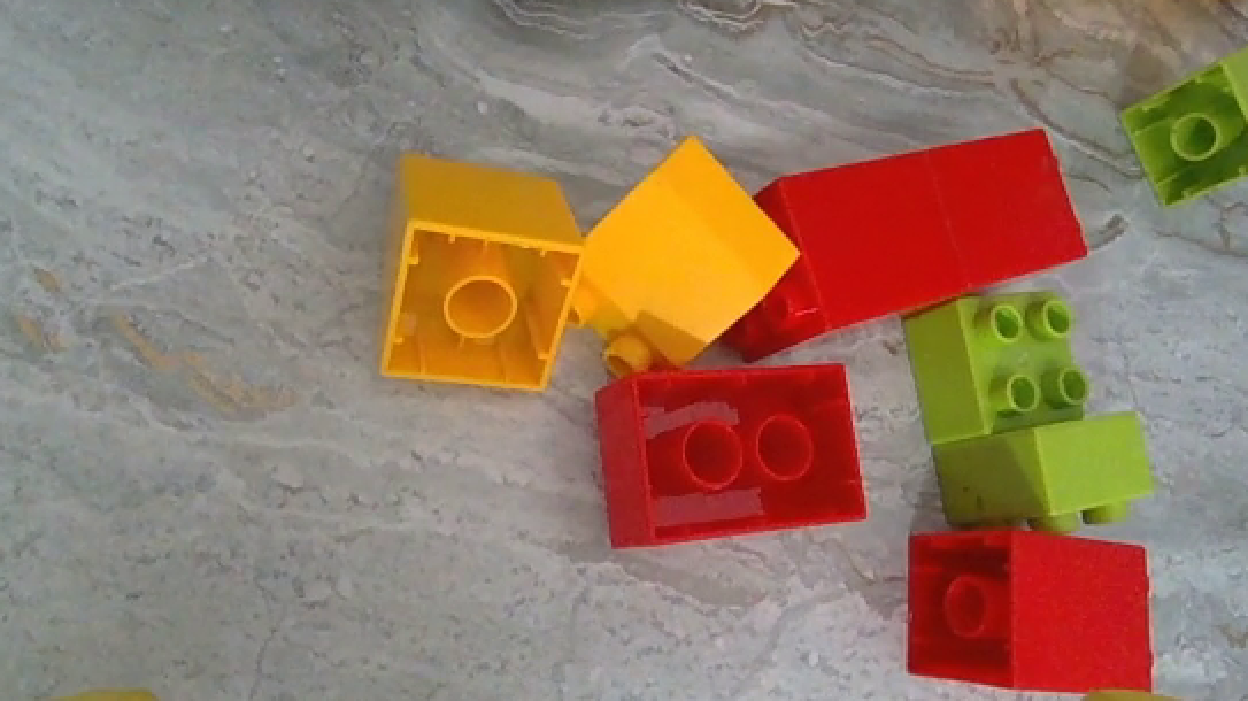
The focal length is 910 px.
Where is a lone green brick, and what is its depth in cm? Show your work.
Pixel: (1214, 122)
Edges: (1187, 79), (1237, 180)
Size in the image = √((1237 − 1187)² + (180 − 79)²) = 113 px
Actual size ≈ 3.1 cm
Depth = focal length × actual size ÷ size in the image = 910 × 3.1 ÷ 113 = 25.0 cm
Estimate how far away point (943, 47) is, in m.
0.242
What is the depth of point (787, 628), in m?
0.194
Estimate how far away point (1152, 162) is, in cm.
26.3
